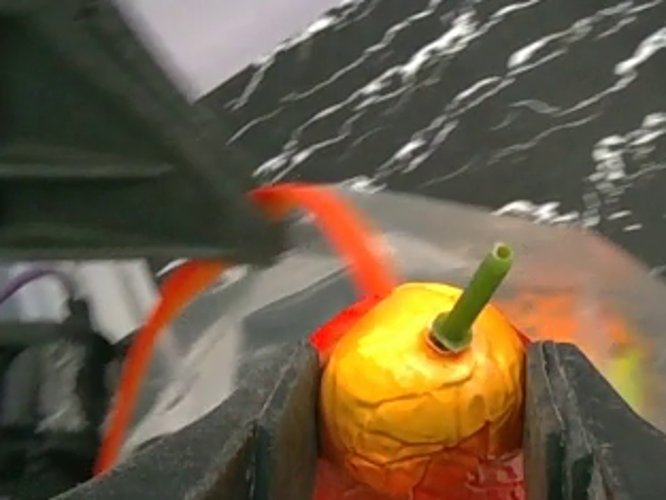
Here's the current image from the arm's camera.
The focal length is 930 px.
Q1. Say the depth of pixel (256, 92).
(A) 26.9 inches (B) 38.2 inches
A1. (A) 26.9 inches

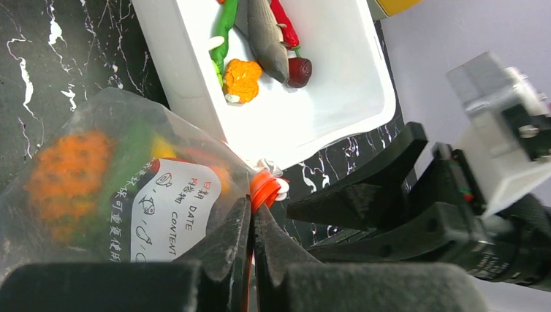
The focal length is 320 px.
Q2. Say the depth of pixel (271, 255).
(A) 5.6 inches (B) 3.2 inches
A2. (B) 3.2 inches

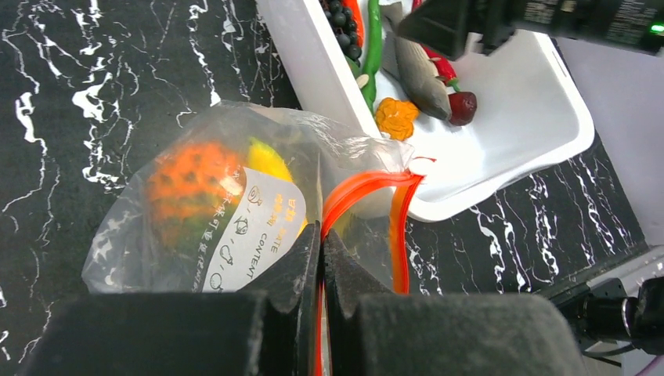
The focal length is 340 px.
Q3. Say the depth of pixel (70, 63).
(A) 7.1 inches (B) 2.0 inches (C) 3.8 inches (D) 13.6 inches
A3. (D) 13.6 inches

